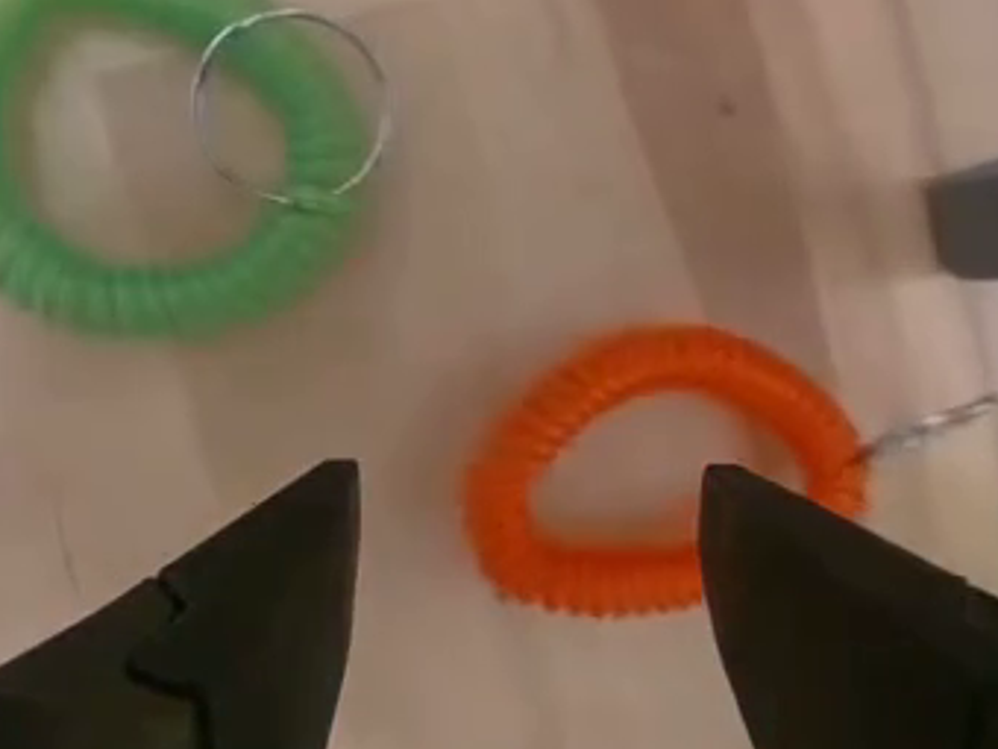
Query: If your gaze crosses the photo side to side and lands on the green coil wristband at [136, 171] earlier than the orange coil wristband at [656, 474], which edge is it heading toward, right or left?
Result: Right.
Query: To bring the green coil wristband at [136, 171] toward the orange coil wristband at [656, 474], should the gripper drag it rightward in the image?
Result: Yes.
